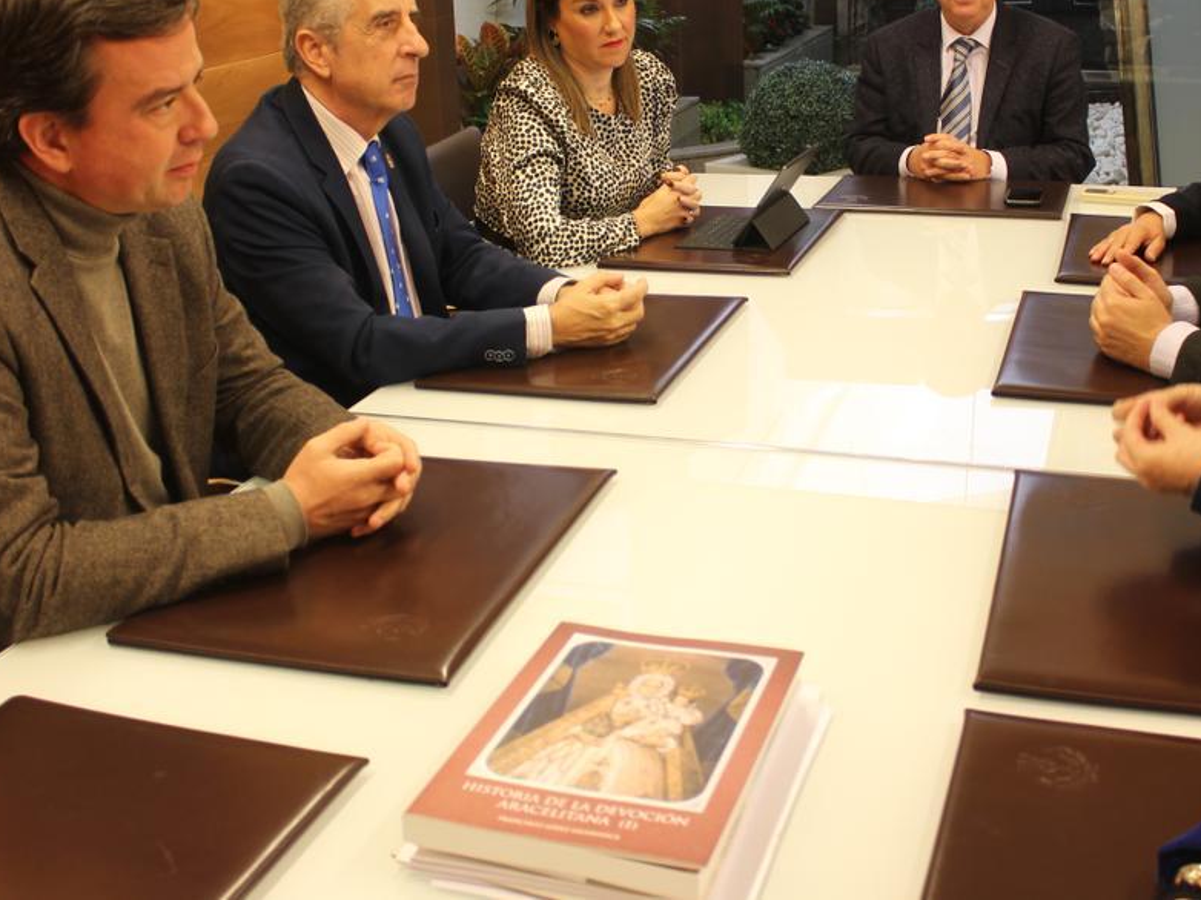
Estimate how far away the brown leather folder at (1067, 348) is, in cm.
208.6
